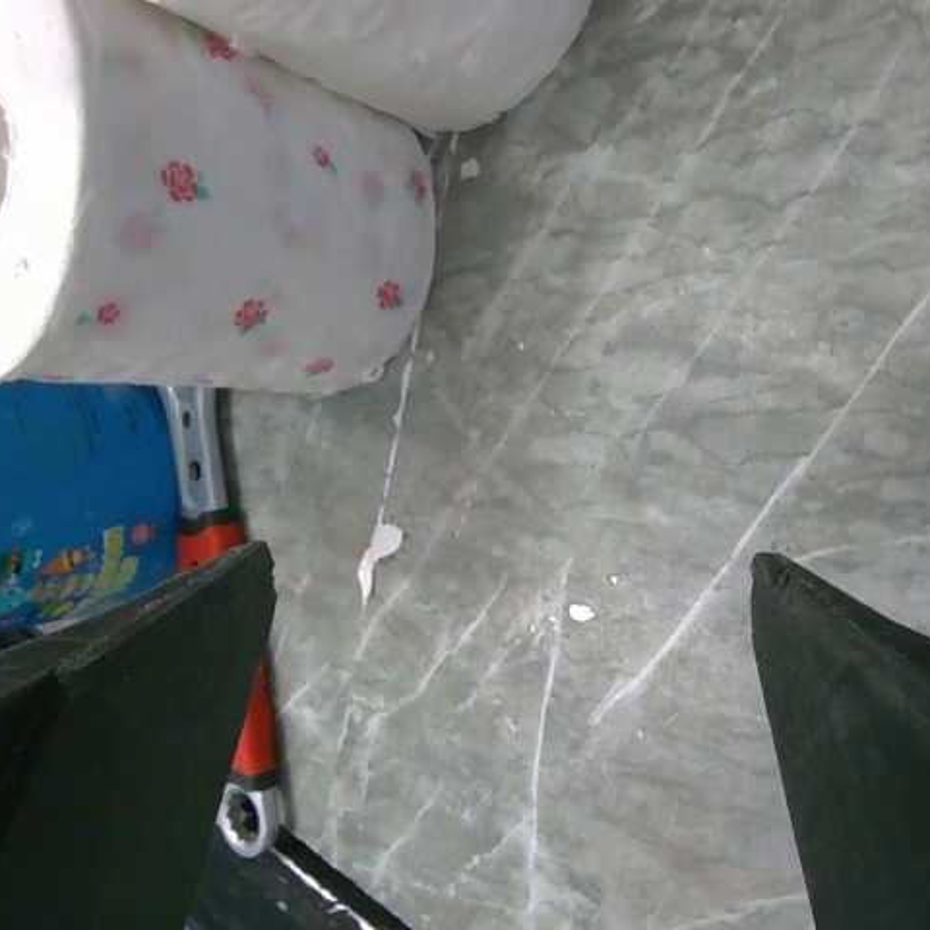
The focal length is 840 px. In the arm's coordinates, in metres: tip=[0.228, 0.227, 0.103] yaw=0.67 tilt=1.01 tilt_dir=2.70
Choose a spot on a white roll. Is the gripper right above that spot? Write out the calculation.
White roll: pixel (440, 59)
Going straight down, the gripper lands at: (719, 528)
Offset right in the picture: about -0.060 m
Offset up in the picture: about 0.125 m
Picture right, in the arm's axes = (cos(yaw), sin(yaw)) = (cos(0.67), sin(0.67)) = (0.784, 0.621)
Picture up, in the arm's axes = (-sin(yaw), cos(yaw)) = (-0.621, 0.784)
Move = offset right * picture right + offset up * picture up = -0.060 * (0.784, 0.621) + 0.125 * (-0.621, 0.784) = (-0.125, 0.061) m
New position = tip + move = (0.228, 0.227) + (-0.125, 0.061) = (0.103, 0.288) m
Length of the move = sqrt((-0.125)^2 + 0.061^2) = 0.139 m
Lined up (within 0.02 m)? 0.139 >= 0.02, so no
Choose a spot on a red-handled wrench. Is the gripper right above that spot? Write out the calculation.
Red-handled wrench: pixel (212, 522)
Going straight down, the gripper lands at: (719, 528)
Offset right in the picture: about -0.203 m
Offset up in the picture: about -0.006 m
Picture right, in the arm's axes = (cos(yaw), sin(yaw)) = (cos(0.67), sin(0.67)) = (0.784, 0.621)
Picture up, in the arm's axes = (-sin(yaw), cos(yaw)) = (-0.621, 0.784)
Move = offset right * picture right + offset up * picture up = -0.203 * (0.784, 0.621) + (-0.006) * (-0.621, 0.784) = (-0.155, -0.131) m
New position = tip + move = (0.228, 0.227) + (-0.155, -0.131) = (0.073, 0.096) m
Length of the move = sqrt((-0.155)^2 + (-0.131)^2) = 0.203 m
Lined up (within 0.02 m)? 0.203 >= 0.02, so no
